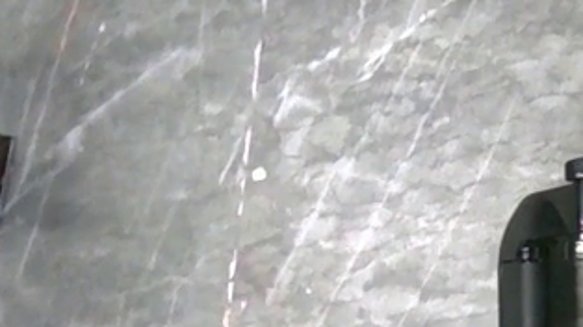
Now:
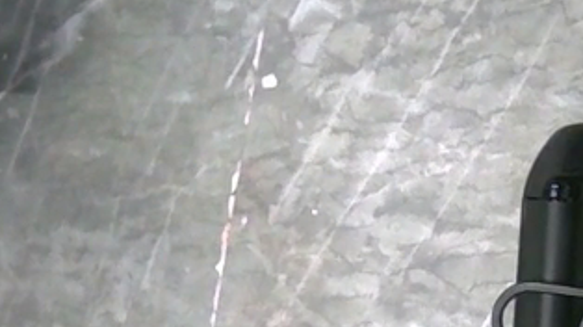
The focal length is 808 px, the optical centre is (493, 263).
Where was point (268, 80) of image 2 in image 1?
[257, 173]
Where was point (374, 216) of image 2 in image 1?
[364, 290]
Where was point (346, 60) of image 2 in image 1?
[328, 150]
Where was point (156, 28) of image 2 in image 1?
[151, 134]
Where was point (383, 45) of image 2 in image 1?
[361, 134]
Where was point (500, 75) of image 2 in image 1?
[469, 152]
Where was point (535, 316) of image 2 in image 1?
out of view
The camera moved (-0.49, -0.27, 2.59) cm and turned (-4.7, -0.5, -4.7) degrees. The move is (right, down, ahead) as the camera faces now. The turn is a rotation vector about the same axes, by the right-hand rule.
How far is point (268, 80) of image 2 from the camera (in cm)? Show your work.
Match in image 1: (257, 173)
Lens distortion: small
Corrected for the turn = (257, 173) rotated by (4.7, 0.5, 4.7) degrees = (272, 86)
Shift in y = 86 − 80 = 6 px, too small to triangulate
Depth by eye ≈ 34.6 cm
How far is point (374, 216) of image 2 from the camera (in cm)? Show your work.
Match in image 1: (364, 290)
Lens distortion: small
Corrected for the turn = (364, 290) rotated by (4.7, 0.5, 4.7) degrees = (372, 213)
Shift in y = 213 − 216 = -3 px, too small to triangulate
Depth by eye ≈ 32.9 cm
